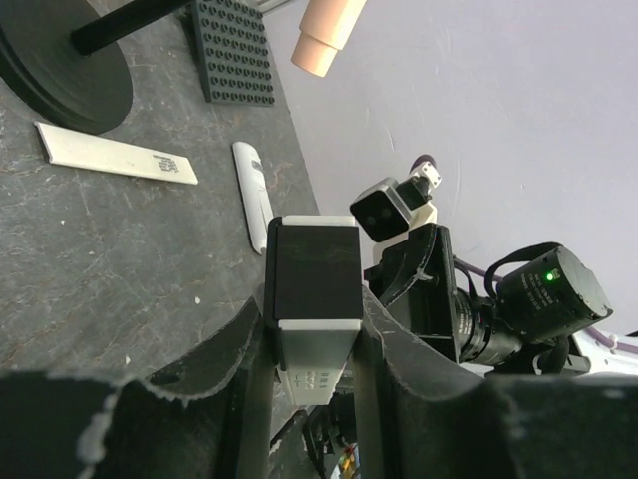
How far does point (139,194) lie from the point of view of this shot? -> Somewhere near 34.0 cm.
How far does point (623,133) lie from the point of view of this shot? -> Somewhere near 73.3 cm.
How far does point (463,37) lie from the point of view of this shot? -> Somewhere near 80.6 cm.
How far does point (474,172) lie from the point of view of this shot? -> Somewhere near 80.3 cm.
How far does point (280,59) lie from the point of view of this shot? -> Somewhere near 90.8 cm.
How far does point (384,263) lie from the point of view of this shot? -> Somewhere near 32.7 cm.
